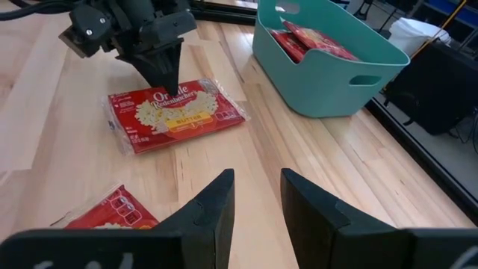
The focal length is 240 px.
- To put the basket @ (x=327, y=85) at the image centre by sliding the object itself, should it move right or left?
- Left.
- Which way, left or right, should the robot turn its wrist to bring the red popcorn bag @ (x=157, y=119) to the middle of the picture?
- Left.
